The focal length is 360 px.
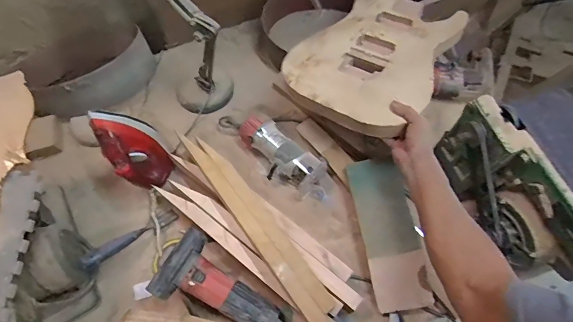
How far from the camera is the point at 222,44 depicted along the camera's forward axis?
100.5cm

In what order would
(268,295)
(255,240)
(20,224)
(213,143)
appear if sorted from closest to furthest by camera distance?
(20,224) → (255,240) → (268,295) → (213,143)

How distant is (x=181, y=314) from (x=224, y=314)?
0.078 meters

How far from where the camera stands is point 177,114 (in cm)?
90.8

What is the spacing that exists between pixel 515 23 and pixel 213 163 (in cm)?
159.2

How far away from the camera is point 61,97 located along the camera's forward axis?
0.834m

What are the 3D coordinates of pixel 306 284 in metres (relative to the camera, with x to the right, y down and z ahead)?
(0.034, 0.208, 0.600)

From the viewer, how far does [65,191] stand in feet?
2.683

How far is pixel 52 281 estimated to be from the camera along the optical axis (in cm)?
63.8

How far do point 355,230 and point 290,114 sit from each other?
337 mm

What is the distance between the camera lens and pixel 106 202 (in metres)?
0.818

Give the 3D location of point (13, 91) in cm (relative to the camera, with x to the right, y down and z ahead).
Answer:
(-44.8, -11.3, 58.4)

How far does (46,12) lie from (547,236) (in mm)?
1117

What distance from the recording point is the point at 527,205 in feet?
1.850

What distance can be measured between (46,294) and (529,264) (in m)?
0.855

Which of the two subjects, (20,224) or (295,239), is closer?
(20,224)

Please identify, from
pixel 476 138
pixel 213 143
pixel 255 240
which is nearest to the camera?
pixel 476 138

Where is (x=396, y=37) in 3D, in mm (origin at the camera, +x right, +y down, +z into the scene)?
(225, -251, 729)

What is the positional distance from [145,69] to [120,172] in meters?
0.369

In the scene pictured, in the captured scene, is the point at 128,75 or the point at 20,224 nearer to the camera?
the point at 20,224

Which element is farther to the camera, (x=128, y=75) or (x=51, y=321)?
(x=128, y=75)

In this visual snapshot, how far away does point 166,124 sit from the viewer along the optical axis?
0.913 metres

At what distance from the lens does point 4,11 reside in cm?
81.2
